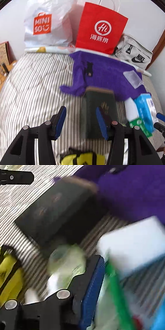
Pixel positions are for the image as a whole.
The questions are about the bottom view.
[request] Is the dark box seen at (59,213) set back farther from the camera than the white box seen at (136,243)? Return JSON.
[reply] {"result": true}
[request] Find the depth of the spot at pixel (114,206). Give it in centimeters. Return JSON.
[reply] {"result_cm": 25.9}
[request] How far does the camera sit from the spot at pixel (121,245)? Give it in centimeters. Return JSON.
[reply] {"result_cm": 20.0}
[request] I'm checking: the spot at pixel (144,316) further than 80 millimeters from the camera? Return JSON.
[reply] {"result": true}
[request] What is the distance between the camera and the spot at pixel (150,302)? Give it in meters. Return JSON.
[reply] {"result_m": 0.201}
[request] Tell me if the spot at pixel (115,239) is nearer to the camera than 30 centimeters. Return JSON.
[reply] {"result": true}
